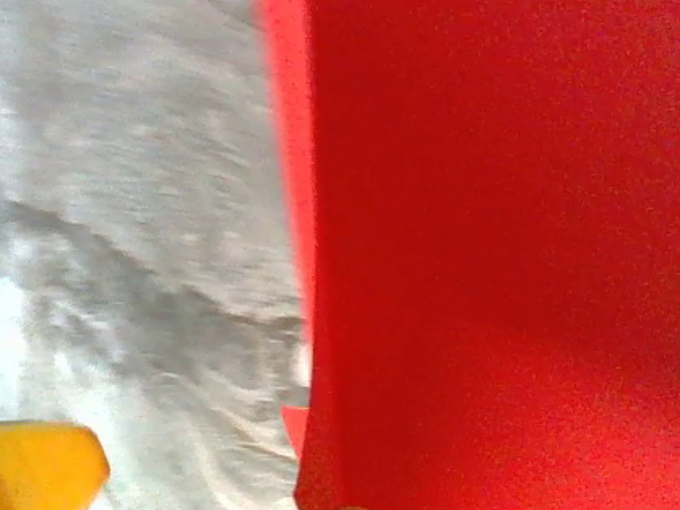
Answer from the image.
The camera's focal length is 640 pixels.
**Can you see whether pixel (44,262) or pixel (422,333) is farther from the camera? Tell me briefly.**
I'd go with pixel (44,262).

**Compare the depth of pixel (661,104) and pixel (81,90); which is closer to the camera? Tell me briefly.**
Pixel (661,104), it seems.

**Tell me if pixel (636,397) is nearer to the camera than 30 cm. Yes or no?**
Yes

